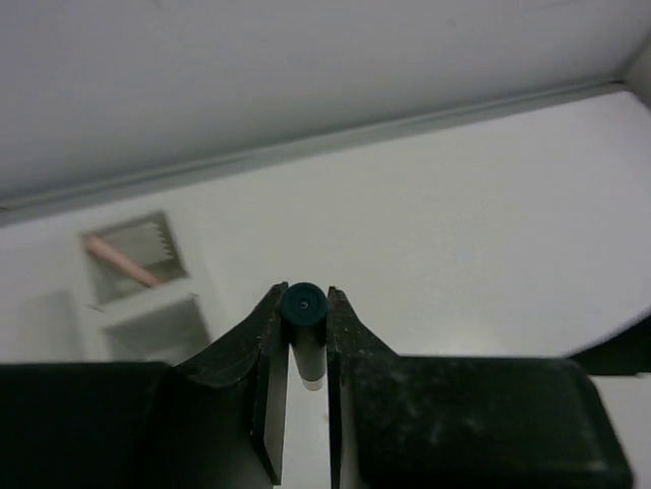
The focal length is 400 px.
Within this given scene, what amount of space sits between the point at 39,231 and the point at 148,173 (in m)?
0.15

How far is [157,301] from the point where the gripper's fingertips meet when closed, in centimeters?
22.5

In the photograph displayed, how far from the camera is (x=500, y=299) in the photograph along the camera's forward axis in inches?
20.18

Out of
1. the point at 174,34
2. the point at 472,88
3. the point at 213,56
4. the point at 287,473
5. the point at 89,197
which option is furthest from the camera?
the point at 472,88

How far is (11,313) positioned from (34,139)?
8.11 inches

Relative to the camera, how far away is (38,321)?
432mm

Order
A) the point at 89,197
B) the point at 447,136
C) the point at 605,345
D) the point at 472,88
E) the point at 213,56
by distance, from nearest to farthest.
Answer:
the point at 605,345 < the point at 213,56 < the point at 89,197 < the point at 447,136 < the point at 472,88

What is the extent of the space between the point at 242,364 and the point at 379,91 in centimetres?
61.5

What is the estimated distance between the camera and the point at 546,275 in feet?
1.77

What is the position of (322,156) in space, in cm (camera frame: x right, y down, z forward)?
(-1.0, -13.3, 59.7)

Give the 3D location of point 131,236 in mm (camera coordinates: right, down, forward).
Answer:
(-187, -8, 375)

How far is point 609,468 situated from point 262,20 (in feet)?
1.73

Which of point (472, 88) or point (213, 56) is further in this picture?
point (472, 88)

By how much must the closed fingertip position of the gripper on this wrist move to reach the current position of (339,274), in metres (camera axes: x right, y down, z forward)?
(0.019, 0.019, 0.354)

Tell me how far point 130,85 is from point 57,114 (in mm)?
91

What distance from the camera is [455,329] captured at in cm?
48.4

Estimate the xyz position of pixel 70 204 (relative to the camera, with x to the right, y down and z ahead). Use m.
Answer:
(-0.338, -0.053, 0.516)

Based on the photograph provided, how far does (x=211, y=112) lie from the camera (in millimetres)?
539

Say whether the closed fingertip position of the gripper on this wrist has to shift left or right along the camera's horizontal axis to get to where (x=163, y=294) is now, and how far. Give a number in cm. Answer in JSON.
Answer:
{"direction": "left", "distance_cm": 13.1}

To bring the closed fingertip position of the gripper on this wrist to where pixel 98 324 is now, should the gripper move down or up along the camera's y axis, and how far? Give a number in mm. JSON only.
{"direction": "down", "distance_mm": 44}

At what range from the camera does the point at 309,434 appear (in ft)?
1.34

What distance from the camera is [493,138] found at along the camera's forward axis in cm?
66.3

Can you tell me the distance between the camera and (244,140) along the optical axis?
599 mm

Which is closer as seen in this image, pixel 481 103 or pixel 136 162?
pixel 136 162

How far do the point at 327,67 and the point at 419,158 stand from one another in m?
0.19

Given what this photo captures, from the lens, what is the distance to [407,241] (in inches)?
21.21

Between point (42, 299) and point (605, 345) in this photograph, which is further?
point (42, 299)
